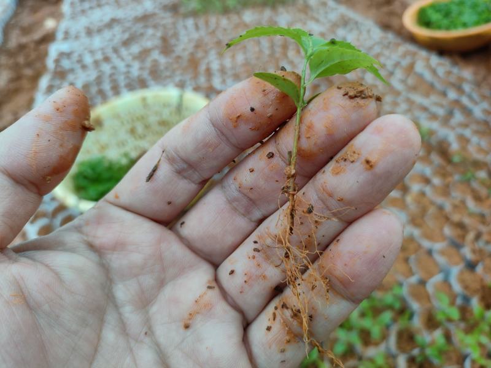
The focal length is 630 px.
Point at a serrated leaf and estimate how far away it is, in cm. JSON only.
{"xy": [272, 32], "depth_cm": 19.1}
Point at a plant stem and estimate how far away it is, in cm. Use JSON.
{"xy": [293, 156], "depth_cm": 19.3}
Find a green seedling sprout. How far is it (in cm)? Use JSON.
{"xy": [319, 68], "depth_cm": 19.3}
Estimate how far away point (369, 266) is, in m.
0.19
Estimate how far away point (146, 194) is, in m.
0.21
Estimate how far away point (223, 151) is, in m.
0.21
